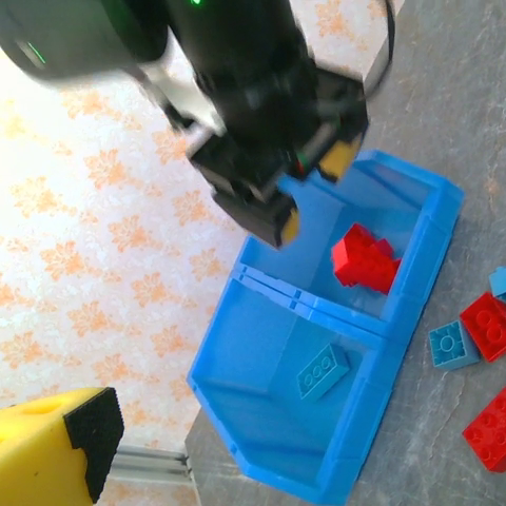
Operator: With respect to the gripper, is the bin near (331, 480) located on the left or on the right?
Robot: right
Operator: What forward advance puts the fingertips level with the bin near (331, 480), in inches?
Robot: 6.4 inches
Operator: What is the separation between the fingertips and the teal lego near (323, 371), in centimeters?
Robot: 37.3 centimeters
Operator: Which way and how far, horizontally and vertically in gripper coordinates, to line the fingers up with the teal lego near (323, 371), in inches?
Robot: right 0.1 inches, down 9.5 inches
